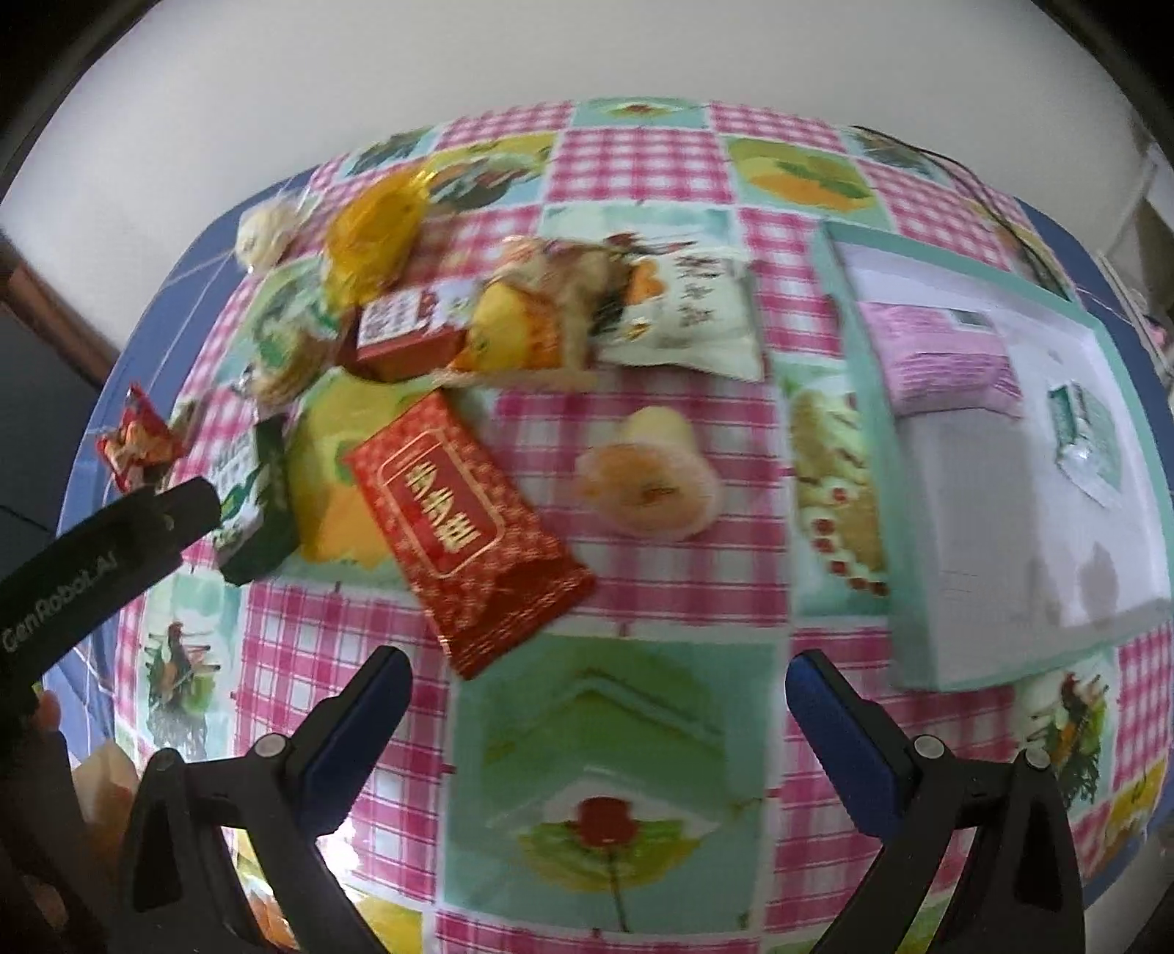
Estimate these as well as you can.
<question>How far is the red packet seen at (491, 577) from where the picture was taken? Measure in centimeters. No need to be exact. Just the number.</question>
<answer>16</answer>
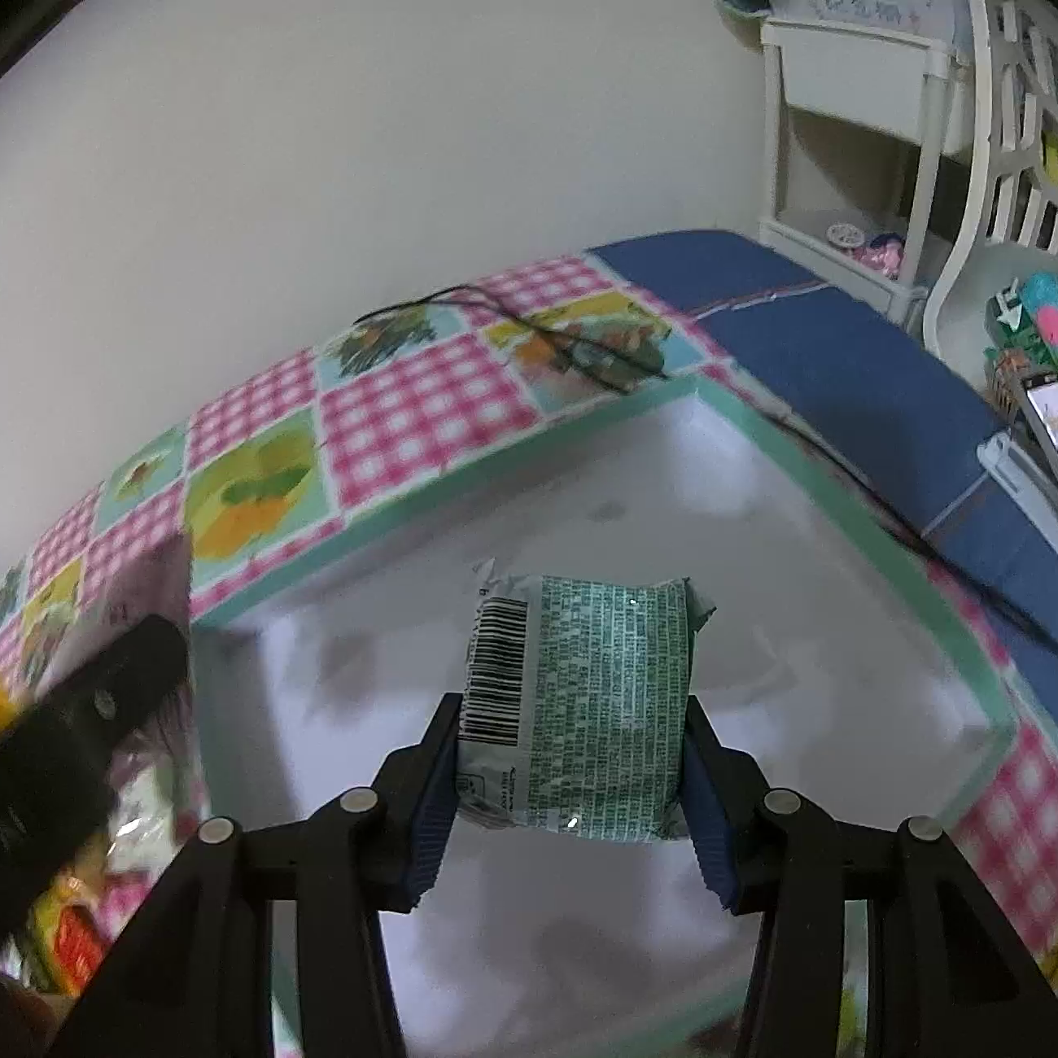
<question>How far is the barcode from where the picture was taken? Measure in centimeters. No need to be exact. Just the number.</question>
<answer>10</answer>
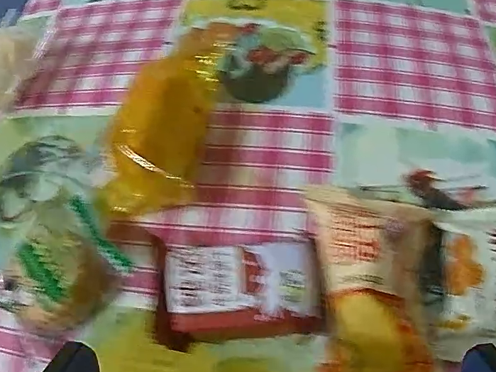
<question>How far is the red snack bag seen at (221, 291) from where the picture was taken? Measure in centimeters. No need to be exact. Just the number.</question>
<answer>19</answer>
